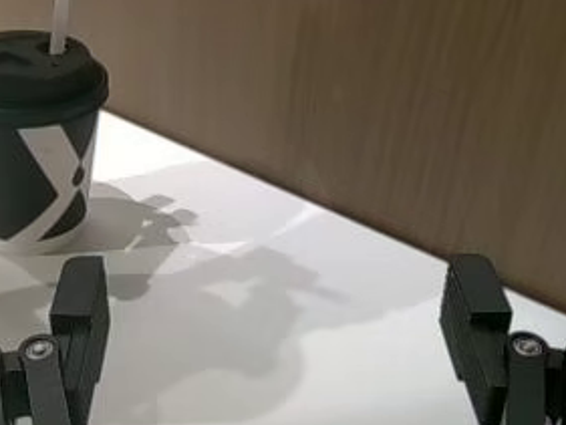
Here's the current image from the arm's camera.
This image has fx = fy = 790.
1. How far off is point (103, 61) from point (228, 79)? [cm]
11.6 centimeters
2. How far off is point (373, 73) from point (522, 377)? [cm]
31.8 centimeters
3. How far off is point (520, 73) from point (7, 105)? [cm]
25.8 centimeters
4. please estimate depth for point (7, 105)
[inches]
15.1 inches
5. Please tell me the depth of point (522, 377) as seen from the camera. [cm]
15.4 centimeters
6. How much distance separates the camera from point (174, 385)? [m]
0.378 meters
